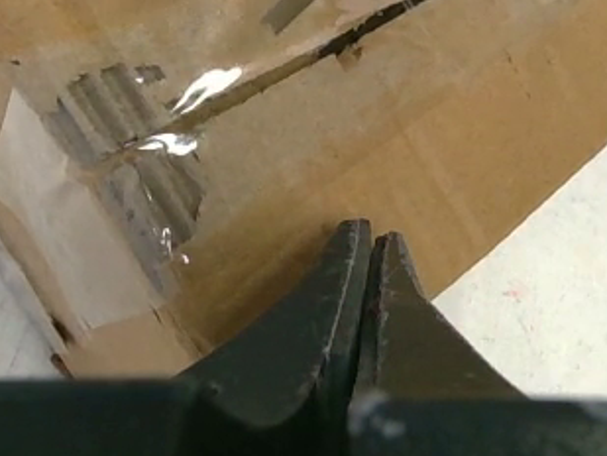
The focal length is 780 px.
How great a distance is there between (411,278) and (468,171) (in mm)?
60

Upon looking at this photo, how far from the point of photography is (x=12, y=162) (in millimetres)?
158

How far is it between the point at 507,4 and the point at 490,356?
7.71 inches

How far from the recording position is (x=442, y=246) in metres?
0.16

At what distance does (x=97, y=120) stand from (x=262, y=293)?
0.135ft

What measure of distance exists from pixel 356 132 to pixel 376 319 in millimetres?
65

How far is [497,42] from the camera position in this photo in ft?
0.58

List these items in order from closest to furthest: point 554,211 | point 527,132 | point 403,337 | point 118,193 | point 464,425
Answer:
point 464,425 → point 403,337 → point 118,193 → point 527,132 → point 554,211

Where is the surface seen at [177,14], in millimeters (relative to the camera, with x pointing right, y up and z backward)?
(-23, 39, -141)

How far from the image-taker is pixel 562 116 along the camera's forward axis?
0.606ft

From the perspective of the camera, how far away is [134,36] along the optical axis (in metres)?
0.14

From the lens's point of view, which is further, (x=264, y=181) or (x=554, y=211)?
(x=554, y=211)

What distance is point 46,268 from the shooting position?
18.8 cm

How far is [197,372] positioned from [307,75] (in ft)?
0.27

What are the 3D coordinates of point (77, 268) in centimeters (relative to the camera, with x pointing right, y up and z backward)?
(-4.5, -0.8, -16.4)

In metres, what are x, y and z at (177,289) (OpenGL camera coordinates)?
(-0.021, -0.010, -0.135)

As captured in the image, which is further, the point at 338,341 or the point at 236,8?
the point at 236,8

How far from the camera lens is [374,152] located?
0.16 metres

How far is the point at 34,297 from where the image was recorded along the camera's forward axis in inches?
8.78

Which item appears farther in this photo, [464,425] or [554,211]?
[554,211]

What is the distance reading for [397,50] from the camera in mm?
162

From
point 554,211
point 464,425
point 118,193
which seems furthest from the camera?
point 554,211

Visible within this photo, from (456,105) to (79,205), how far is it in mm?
81
